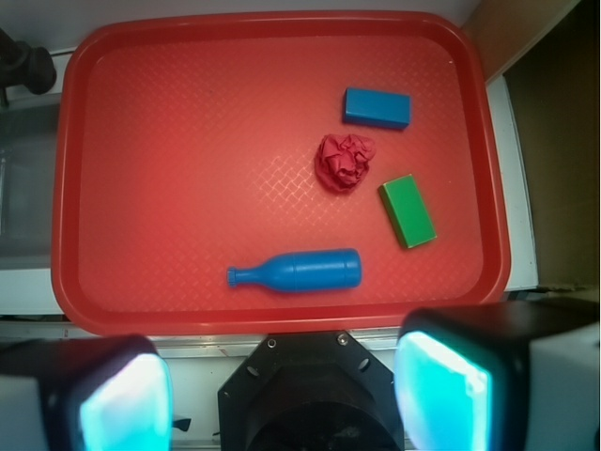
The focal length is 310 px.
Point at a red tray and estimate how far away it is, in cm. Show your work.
Pixel: (197, 119)
Opposite edges: (56, 179), (497, 165)
Apparent size = √((497 - 56)² + (179 - 165)²) = 441 px
Real size ≈ 40.8 cm
Distance = focal length · real size / apparent size = 310 · 40.8 / 441 = 28.7 cm
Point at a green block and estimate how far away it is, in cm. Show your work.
Pixel: (401, 197)
Opposite edges: (394, 180), (420, 244)
Apparent size = √((420 - 394)² + (244 - 180)²) = 69 px
Real size ≈ 6.1 cm
Distance = focal length · real size / apparent size = 310 · 6.1 / 69 = 27.4 cm
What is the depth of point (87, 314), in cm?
26.4
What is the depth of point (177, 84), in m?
0.299
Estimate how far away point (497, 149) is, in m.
0.302
